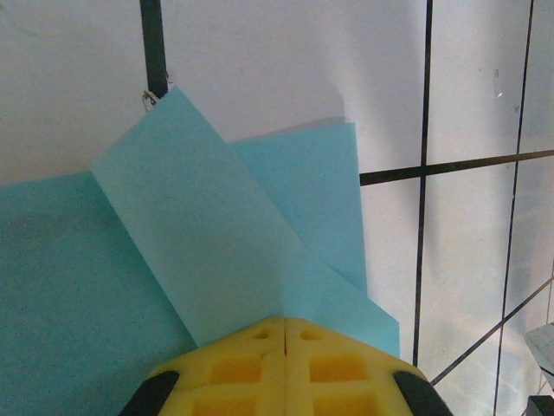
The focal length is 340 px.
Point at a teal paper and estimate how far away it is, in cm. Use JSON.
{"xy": [231, 266], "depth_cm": 8.0}
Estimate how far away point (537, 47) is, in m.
0.187
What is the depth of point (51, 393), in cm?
6.2
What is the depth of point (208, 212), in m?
0.075
